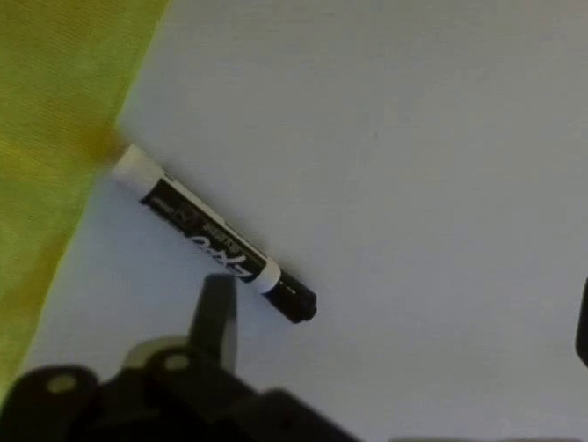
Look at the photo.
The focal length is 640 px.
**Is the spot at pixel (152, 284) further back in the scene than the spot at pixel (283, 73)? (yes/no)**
Yes.

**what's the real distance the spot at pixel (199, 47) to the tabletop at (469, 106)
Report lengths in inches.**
4.7

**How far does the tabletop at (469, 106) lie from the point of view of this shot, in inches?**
11.2

